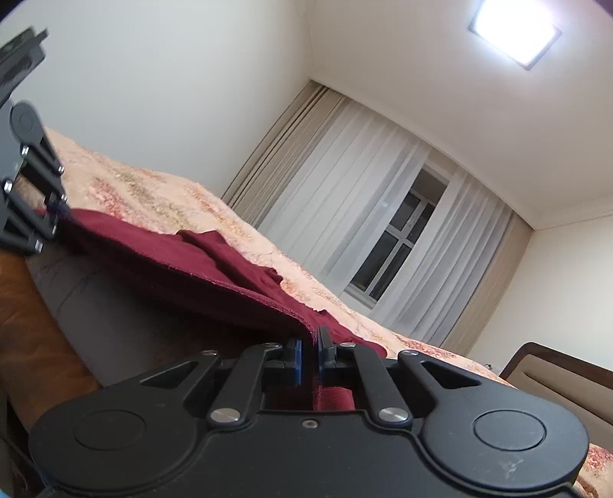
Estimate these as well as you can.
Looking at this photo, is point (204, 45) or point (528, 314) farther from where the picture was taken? point (528, 314)
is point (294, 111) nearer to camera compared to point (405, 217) yes
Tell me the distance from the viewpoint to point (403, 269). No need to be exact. 10 ft
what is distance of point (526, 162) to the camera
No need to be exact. 7 ft
